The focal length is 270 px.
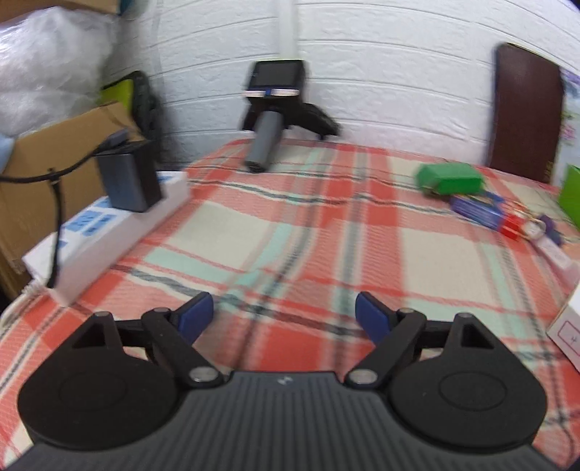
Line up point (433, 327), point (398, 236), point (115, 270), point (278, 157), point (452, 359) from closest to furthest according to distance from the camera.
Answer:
point (452, 359) < point (433, 327) < point (115, 270) < point (398, 236) < point (278, 157)

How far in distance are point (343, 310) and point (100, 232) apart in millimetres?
184

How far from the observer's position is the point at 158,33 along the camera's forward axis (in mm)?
418

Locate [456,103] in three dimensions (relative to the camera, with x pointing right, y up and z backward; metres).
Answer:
(0.299, 0.223, -0.353)

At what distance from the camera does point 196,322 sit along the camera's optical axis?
112mm

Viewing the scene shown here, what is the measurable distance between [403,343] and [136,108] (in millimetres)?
575

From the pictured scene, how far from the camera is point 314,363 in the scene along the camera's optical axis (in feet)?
0.391

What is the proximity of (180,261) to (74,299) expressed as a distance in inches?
3.57

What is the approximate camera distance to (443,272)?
0.548 ft

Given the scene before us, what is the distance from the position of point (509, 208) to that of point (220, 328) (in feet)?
0.970

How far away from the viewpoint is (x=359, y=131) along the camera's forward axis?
1.448ft

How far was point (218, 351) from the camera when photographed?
12.6cm

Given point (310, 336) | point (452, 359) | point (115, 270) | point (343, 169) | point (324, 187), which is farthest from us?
point (343, 169)

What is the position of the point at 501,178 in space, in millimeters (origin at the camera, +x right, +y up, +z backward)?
(356, 90, -324)

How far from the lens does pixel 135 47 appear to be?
44.5 cm

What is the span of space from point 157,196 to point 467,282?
0.246 metres

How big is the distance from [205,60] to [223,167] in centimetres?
28.5

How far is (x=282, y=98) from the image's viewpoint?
32.2cm

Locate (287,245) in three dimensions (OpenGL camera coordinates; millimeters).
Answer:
(3, -9, -208)

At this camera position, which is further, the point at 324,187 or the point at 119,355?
the point at 324,187

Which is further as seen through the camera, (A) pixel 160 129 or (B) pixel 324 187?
(A) pixel 160 129

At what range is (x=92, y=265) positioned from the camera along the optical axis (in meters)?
0.165
